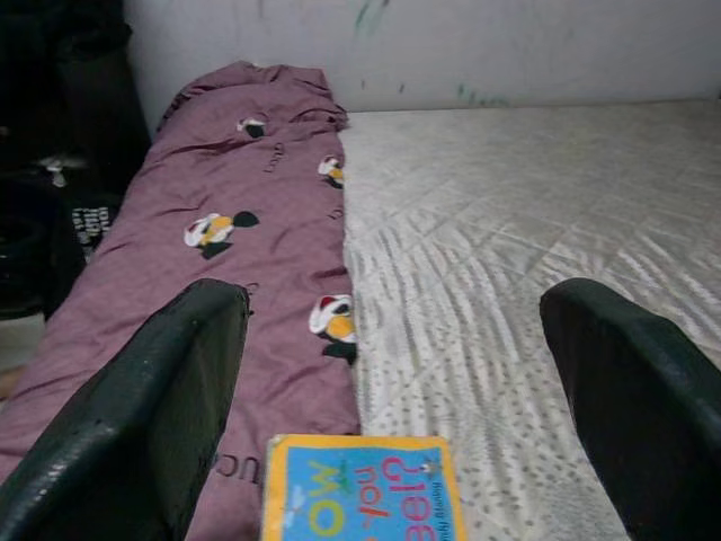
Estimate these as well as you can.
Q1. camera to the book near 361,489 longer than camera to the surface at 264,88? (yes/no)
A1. no

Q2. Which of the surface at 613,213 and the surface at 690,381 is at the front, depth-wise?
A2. The surface at 690,381 is closer to the camera.

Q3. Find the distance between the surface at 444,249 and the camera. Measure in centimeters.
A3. 79.4cm from the camera.

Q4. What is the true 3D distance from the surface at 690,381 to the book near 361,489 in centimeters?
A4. About 41.8cm, straight-line.

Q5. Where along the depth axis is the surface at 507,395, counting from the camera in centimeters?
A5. It's roughly 54.5cm from the lens.

